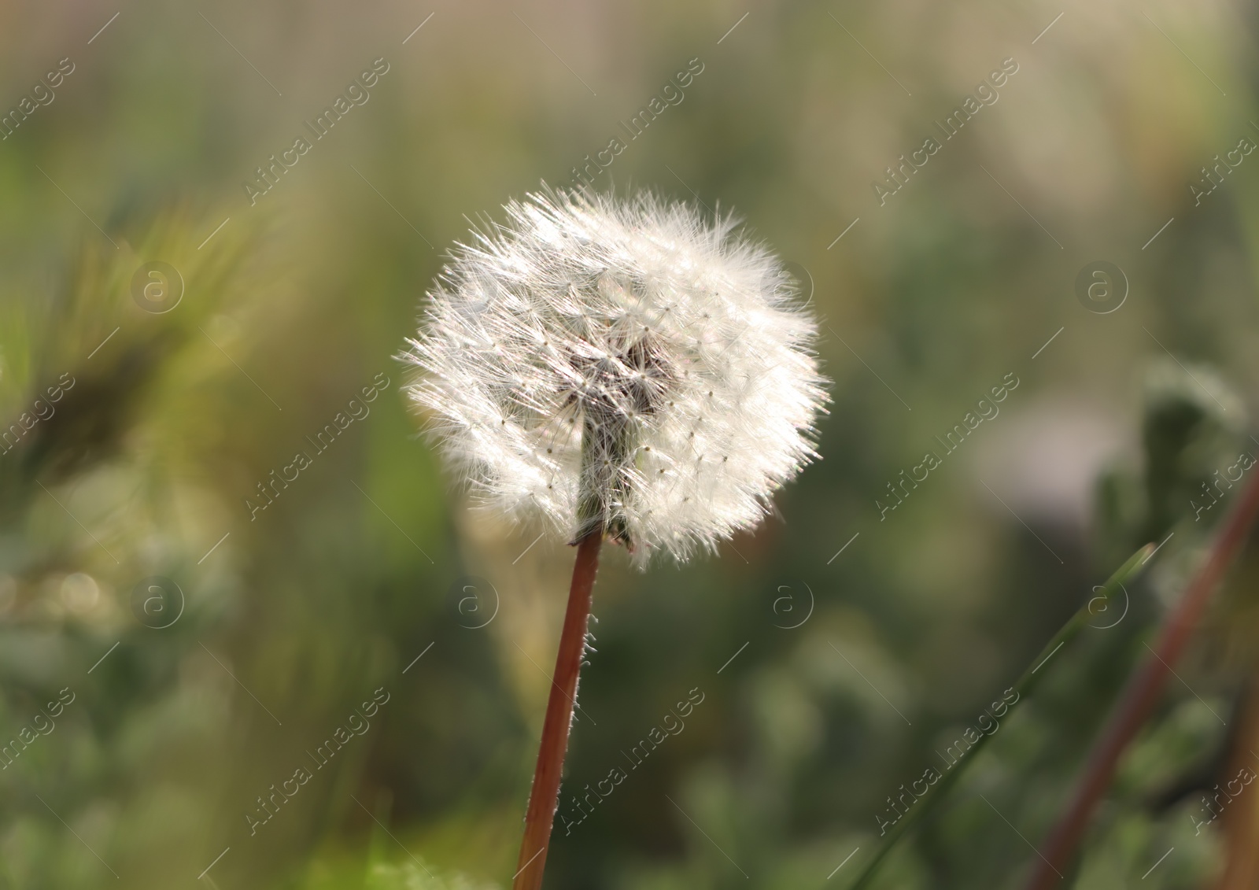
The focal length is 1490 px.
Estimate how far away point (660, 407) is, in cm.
13.9
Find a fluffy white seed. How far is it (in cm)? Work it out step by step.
Position in the image: (618, 369)
Edges: (426, 308), (811, 430)
Span in pixels = sqrt((811 - 426)^2 + (430 - 308)^2) = 404 px
Physical span ≈ 3.9 cm
Distance from the camera = focal length * physical span / span in pixels = 1490 * 3.9 / 404 = 14.4 cm
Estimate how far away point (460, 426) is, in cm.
14.8
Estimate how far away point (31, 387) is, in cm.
16.6
